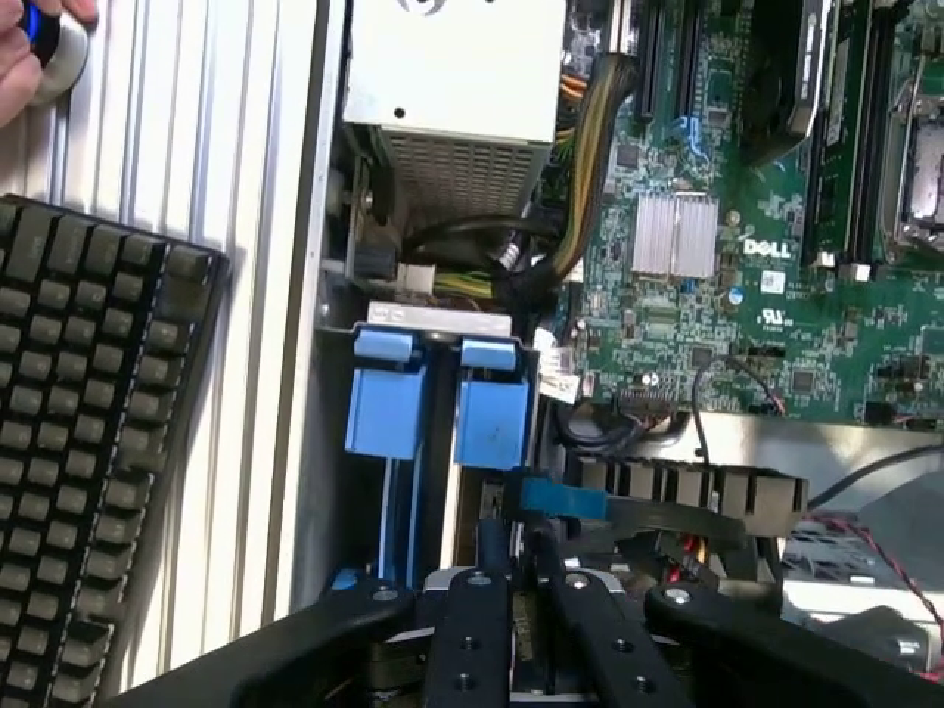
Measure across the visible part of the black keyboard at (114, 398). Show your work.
Physical size ≈ 24.5 cm
Edge pixels: (114, 224), (114, 663)
Size in pixels = 663 − 224 = 439 px
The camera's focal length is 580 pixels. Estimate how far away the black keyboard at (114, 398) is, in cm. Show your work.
Distance from the camera = focal length × physical size / size in pixels = 580 × 24.5 / 439 = 32.4 cm
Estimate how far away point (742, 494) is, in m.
0.25
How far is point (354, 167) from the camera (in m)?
0.19
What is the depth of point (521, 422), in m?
0.18
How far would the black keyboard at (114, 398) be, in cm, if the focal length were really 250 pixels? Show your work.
Distance from the camera = focal length × physical size / size in pixels = 250 × 24.5 / 439 = 14.0 cm
